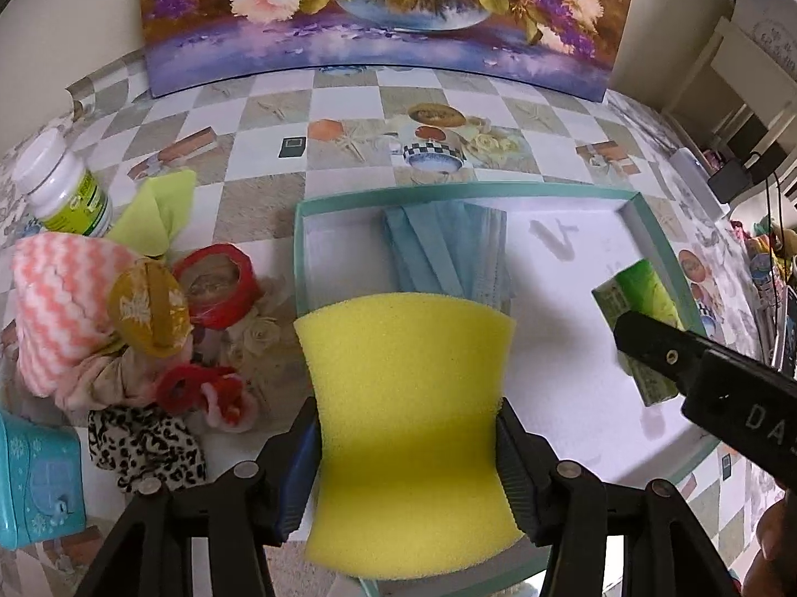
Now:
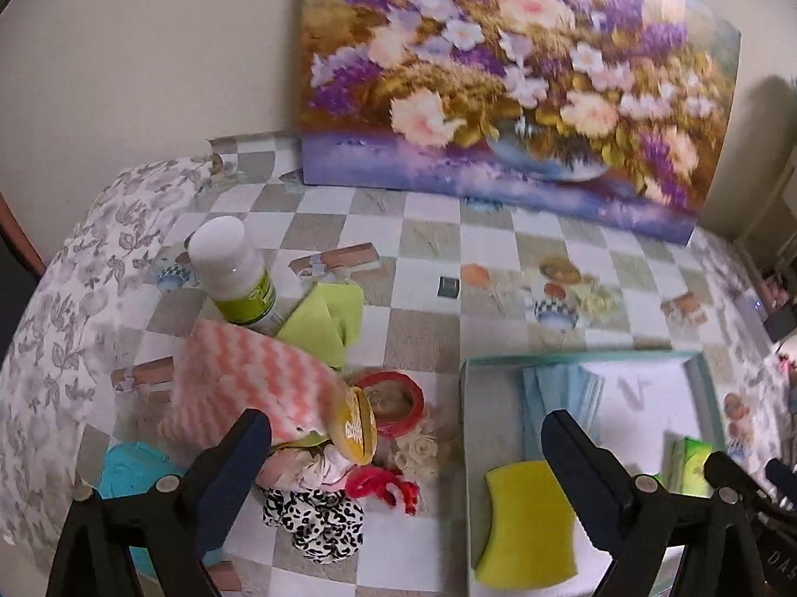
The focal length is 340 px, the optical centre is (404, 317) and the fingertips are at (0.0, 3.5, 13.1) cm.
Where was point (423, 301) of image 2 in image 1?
[262, 167]
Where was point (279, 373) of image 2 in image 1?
[77, 267]
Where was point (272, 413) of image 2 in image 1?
[69, 315]
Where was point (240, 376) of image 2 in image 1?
[40, 281]
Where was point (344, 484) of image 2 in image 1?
[154, 394]
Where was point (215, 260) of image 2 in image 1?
[28, 172]
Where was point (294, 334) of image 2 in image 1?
[116, 233]
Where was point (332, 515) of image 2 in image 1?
[150, 440]
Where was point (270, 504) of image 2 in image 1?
[91, 438]
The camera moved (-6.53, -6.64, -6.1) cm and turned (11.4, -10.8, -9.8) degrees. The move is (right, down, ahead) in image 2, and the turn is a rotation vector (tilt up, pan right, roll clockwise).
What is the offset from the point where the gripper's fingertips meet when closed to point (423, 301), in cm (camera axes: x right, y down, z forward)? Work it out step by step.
Same point in image 1: (262, 167)
Lens distortion: too large to triangulate
Depth ≈ 32.6 cm
Right of the camera = (x − centre x) × depth ÷ focal length = (423 − 404) × 32.6 ÷ 340 = 1.8 cm
Down from the camera = (y − centre y) × depth ÷ focal length = (301 − 317) × 32.6 ÷ 340 = -1.5 cm
Offset = (right, down, depth) − fingertips = (1.8, -1.5, 32.6) − (0.0, 3.5, 13.1) = (1.8, -5.0, 19.5) cm
If I closed now, would that point be between the fingertips? no
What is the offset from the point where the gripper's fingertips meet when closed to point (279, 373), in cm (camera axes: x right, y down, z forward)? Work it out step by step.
Same point in image 1: (77, 267)
Lens distortion: too large to triangulate
Depth ≈ 21.8 cm
Right of the camera ≈ -8.4 cm
Down from the camera ≈ 3.8 cm
Offset = (right, down, depth) − fingertips = (-8.4, 3.8, 21.8) − (0.0, 3.5, 13.1) = (-8.4, 0.3, 8.7) cm
If I closed now, would that point be between the fingertips? no
